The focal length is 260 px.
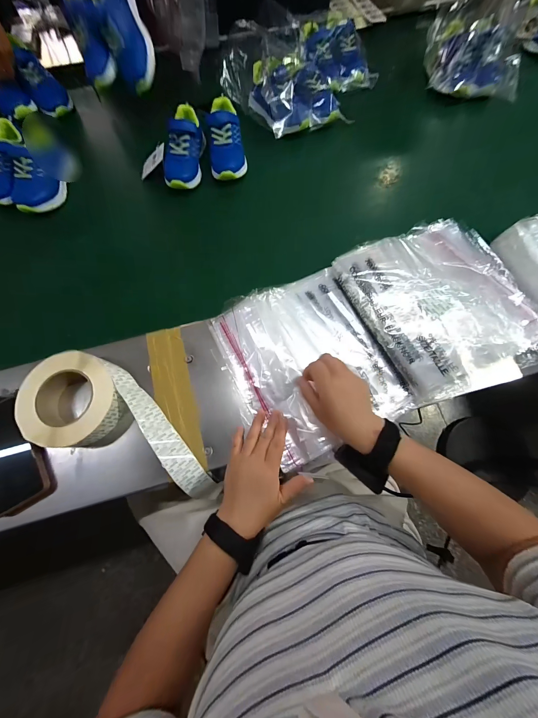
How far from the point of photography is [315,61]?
24.48 inches

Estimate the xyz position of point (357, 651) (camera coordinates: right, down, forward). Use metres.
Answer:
(0.057, 0.188, 0.168)

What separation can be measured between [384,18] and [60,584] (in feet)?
7.714

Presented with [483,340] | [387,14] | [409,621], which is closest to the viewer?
[409,621]

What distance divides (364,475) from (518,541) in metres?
0.153

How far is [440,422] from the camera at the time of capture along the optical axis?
1115 millimetres

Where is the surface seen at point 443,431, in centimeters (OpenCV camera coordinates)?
(73.9, 30.8, 111.2)

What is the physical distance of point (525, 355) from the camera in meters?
0.406

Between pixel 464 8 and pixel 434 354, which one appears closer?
pixel 434 354

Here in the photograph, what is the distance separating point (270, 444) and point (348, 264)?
0.317 meters

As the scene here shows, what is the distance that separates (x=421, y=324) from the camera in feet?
1.308

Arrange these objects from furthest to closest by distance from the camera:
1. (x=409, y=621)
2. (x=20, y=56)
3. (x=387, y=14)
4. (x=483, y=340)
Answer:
(x=387, y=14)
(x=20, y=56)
(x=483, y=340)
(x=409, y=621)

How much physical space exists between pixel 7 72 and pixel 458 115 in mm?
1051

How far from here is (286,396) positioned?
1.333 feet

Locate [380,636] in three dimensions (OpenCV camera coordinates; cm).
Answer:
(7.2, 17.9, 16.9)

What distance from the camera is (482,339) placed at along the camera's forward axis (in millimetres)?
378

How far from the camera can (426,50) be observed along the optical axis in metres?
0.690

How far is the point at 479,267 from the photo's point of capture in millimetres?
429

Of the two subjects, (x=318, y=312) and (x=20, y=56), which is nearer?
(x=318, y=312)

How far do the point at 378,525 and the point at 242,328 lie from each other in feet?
1.170

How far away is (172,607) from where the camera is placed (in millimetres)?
292
